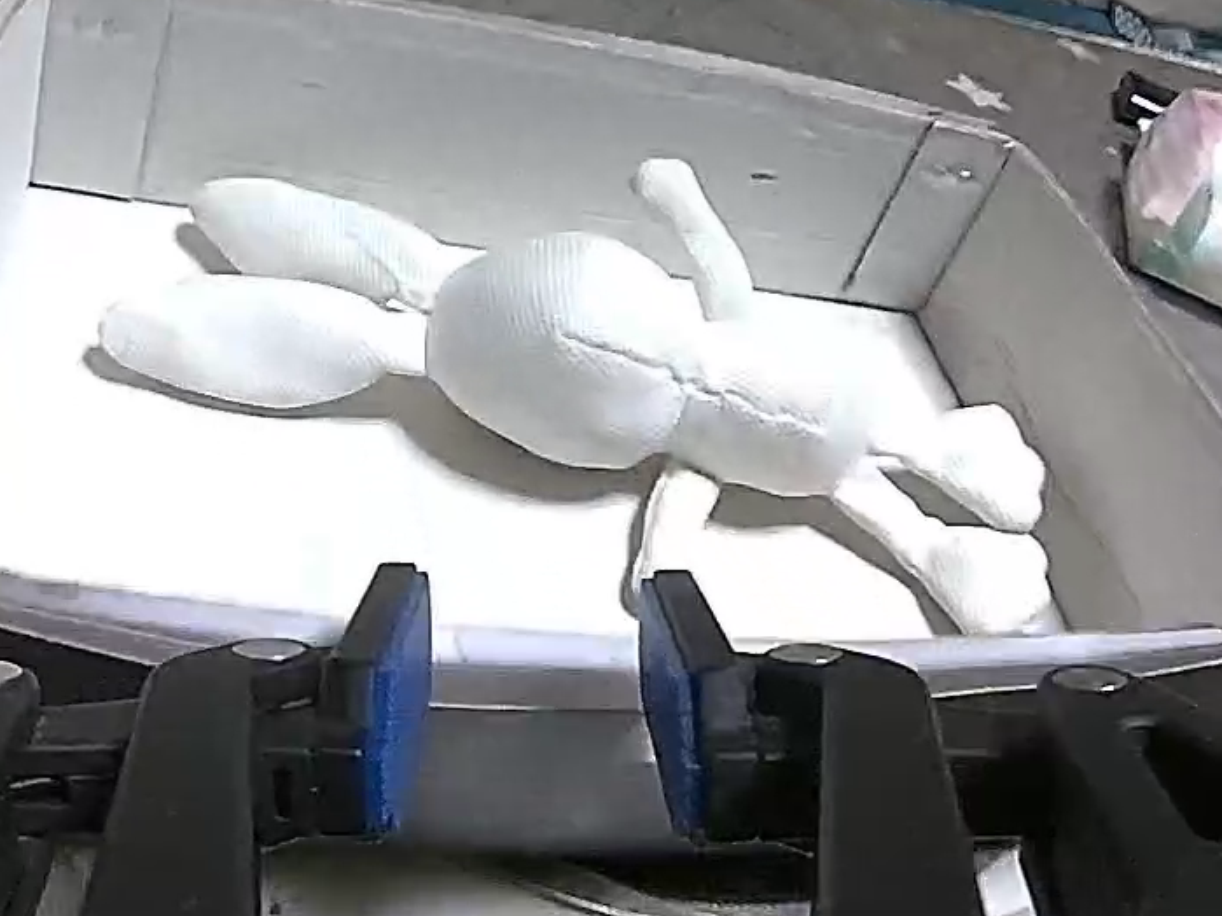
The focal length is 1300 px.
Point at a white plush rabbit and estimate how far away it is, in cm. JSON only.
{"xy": [560, 345], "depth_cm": 27.2}
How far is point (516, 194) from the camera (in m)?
0.351
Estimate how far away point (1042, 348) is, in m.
0.337
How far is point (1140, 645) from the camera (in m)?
0.204
